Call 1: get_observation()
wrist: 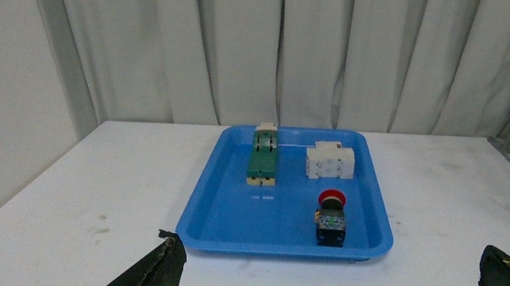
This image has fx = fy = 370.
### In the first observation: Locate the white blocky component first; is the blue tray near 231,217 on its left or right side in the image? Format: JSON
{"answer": "left"}

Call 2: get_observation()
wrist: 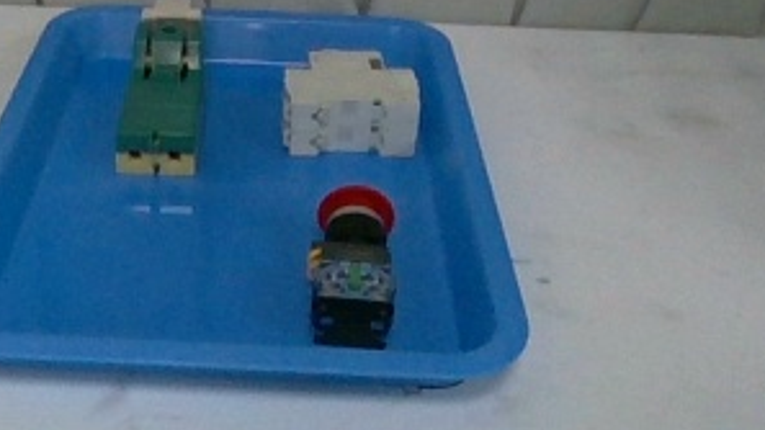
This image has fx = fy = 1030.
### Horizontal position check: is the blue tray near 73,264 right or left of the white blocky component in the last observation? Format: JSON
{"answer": "left"}

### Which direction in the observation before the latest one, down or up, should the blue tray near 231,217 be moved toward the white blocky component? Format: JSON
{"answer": "up"}

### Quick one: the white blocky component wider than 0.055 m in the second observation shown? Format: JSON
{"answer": true}

